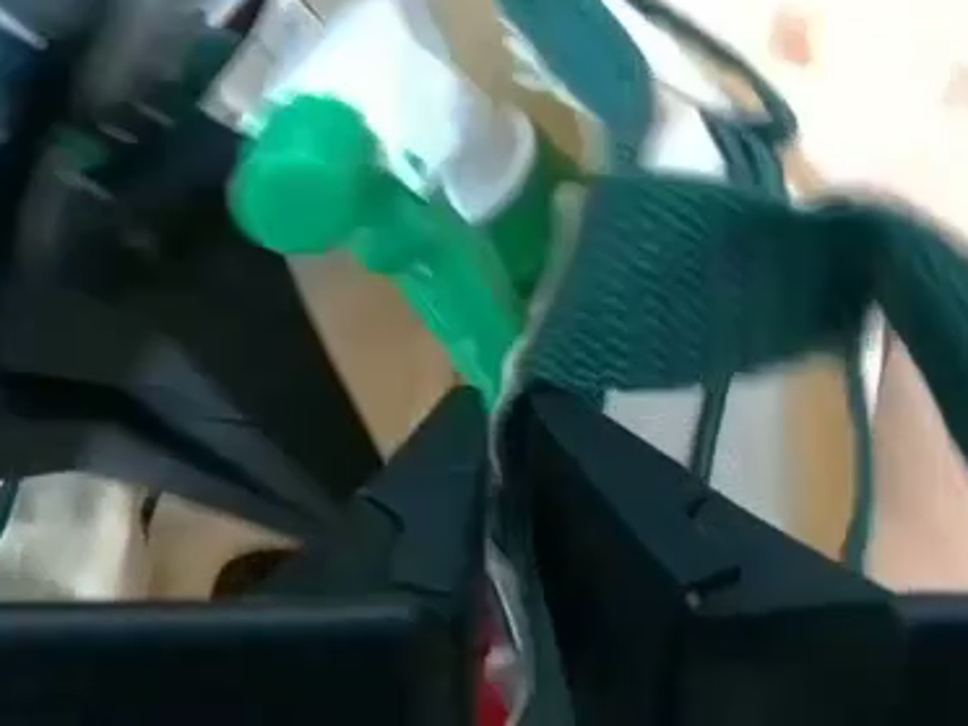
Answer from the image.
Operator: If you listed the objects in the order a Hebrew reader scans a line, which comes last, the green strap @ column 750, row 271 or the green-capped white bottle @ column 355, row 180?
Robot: the green-capped white bottle
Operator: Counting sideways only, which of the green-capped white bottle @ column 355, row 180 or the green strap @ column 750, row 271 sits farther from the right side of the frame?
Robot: the green-capped white bottle
